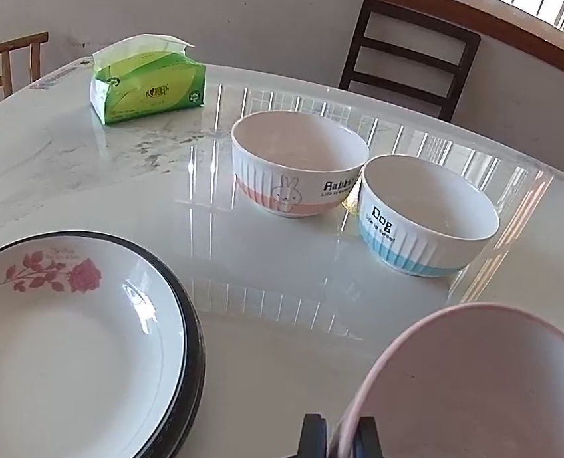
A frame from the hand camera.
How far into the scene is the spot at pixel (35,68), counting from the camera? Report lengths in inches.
45.1 inches
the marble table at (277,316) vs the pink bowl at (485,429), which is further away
the marble table
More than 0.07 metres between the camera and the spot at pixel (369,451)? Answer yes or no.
yes
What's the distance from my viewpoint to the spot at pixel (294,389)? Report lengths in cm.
22.3 centimetres
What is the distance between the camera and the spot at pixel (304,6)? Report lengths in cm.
105.6 centimetres
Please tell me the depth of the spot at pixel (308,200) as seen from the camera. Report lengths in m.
0.316 metres
